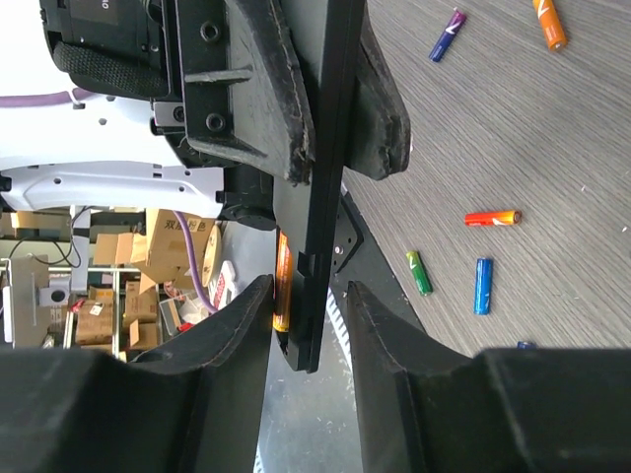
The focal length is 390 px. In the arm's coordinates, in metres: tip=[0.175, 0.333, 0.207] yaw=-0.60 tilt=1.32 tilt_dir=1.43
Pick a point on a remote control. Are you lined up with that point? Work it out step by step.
Remote control: pixel (324, 177)
Going straight down, the gripper lands at: (573, 292)
Gap right in the picture ≈ 0.052 m (measured in the arm's xy plane; from this camera angle, the point appears left of the landing spot)
Gap up in the picture ≈ 0.023 m
Picture right, in the arm's axes = (cos(yaw), sin(yaw)) = (cos(-0.60), sin(-0.60)) = (0.825, -0.565)
Picture up, in the arm's axes = (-sin(yaw), cos(yaw)) = (0.565, 0.825)
Move = gap right × picture right + gap up × picture up = 0.052 × (0.825, -0.565) + 0.023 × (0.565, 0.825) = (0.056, -0.010) m
Target = tip + move = (0.175, 0.333) + (0.056, -0.010) = (0.231, 0.323) m
Distance to move = √(0.056² + (-0.010)²) = 0.057 m
Lined up (within 0.02 m)? 0.057 ≥ 0.02, so no
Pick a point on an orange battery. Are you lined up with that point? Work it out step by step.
Orange battery: pixel (283, 284)
Going straight down, the gripper lands at: (573, 292)
Gap right in the picture ≈ 0.011 m (measured in the arm's xy plane; from this camera angle, the point appears left of the landing spot)
Gap up in the picture ≈ -0.001 m
Picture right, in the arm's axes = (cos(yaw), sin(yaw)) = (cos(-0.60), sin(-0.60)) = (0.825, -0.565)
Picture up, in the arm's axes = (-sin(yaw), cos(yaw)) = (0.565, 0.825)
Move = gap right × picture right + gap up × picture up = 0.011 × (0.825, -0.565) + (-0.001) × (0.565, 0.825) = (0.009, -0.007) m
Target = tip + move = (0.175, 0.333) + (0.009, -0.007) = (0.184, 0.326) m
Distance to move = √(0.009² + (-0.007)²) = 0.011 m
Lined up (within 0.02 m)? 0.011 < 0.02, so yes
